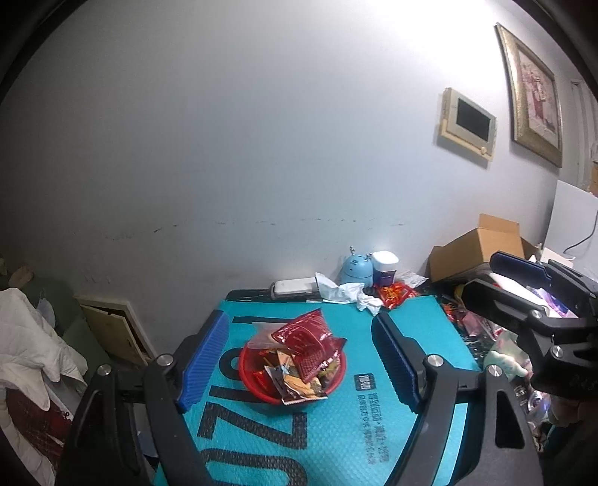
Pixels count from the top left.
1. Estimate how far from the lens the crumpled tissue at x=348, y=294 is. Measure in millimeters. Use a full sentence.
From the lens, the crumpled tissue at x=348, y=294 is about 559 millimeters away.
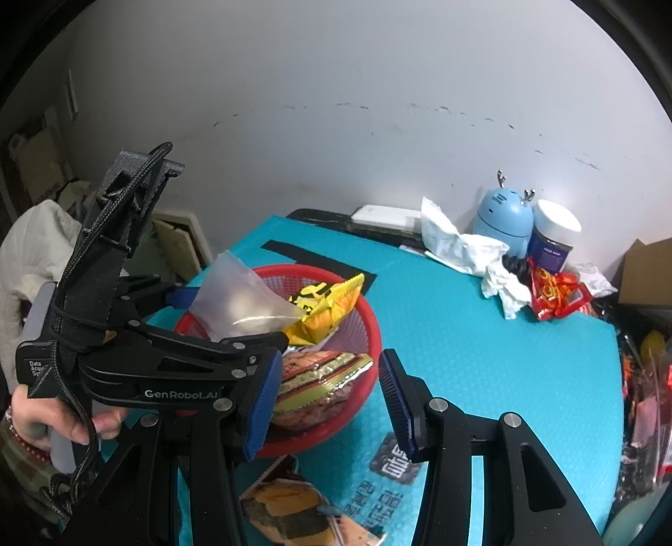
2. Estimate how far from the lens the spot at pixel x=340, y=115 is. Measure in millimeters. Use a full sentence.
From the lens, the spot at pixel x=340, y=115 is about 340 millimeters away.
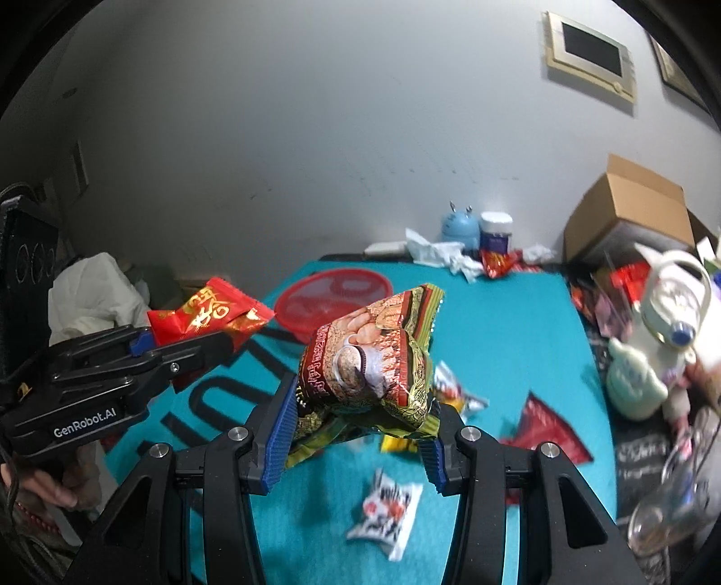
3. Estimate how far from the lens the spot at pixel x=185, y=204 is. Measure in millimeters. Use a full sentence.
From the lens, the spot at pixel x=185, y=204 is about 847 millimeters away.
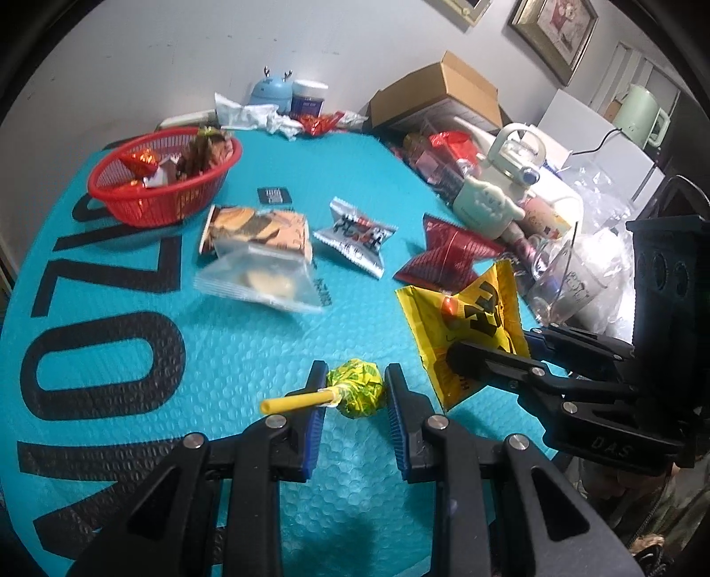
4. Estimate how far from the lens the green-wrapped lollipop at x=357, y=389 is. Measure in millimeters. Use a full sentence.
From the lens, the green-wrapped lollipop at x=357, y=389 is about 103 millimeters away.
